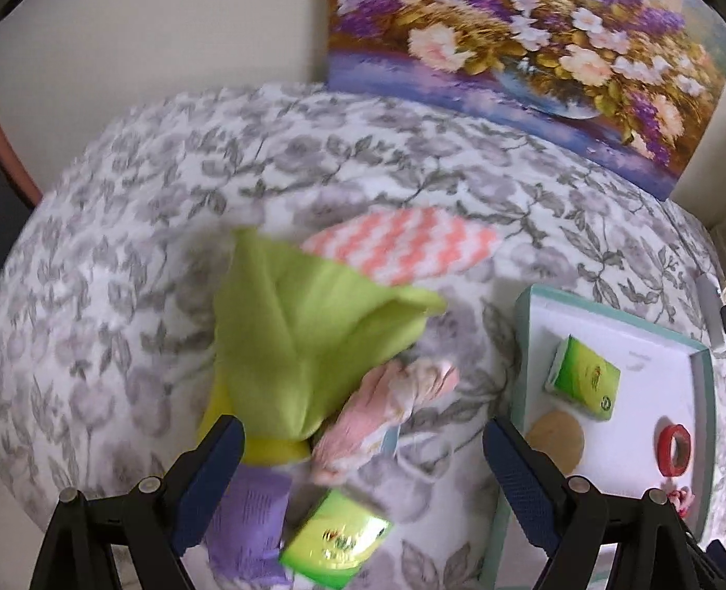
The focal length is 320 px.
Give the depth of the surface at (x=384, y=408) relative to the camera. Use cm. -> 14.0 cm
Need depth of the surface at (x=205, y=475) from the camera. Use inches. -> 2.8 in
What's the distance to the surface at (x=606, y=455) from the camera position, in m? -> 0.183 m
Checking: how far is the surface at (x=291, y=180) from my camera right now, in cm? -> 31.0 cm
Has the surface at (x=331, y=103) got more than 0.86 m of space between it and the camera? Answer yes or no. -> no
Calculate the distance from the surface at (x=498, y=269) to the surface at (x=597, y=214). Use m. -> 0.191 m
